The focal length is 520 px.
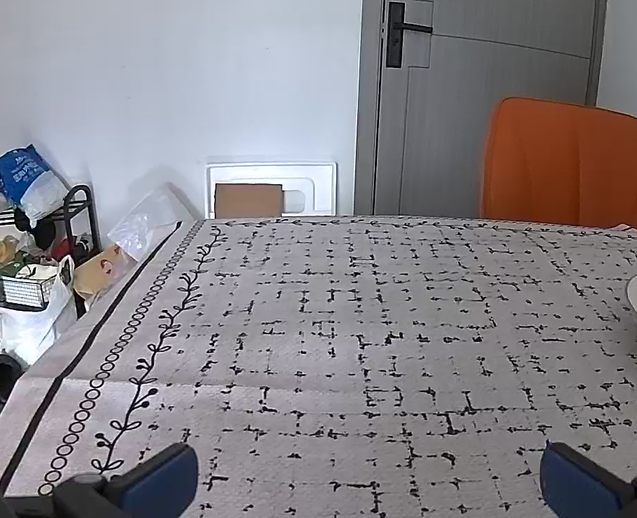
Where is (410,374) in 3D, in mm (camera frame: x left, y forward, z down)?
(-63, 350, 80)

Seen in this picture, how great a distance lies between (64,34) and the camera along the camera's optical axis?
5.426ft

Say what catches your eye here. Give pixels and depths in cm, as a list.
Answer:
- patterned tablecloth (320, 347): 37.3 cm

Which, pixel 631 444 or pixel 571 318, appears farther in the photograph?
pixel 571 318

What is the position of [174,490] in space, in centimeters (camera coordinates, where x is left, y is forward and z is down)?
(3.7, 11.6, 5.5)

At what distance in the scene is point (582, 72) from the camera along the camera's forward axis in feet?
5.499

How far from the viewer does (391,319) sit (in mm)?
406

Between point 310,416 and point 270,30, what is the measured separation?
162.8 centimetres

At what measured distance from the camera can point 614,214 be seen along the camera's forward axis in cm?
89.7

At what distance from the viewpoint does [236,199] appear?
1.845 meters

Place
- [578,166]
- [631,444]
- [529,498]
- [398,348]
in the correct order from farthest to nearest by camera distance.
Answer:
[578,166] > [398,348] > [631,444] > [529,498]

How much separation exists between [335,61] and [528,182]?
1.060 m

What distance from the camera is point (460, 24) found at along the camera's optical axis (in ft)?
5.370

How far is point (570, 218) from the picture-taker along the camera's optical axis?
2.956ft

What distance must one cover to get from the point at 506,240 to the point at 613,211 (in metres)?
0.466

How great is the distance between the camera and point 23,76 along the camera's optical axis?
170.4 cm

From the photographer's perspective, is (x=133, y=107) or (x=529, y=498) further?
(x=133, y=107)

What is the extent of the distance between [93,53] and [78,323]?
5.370ft
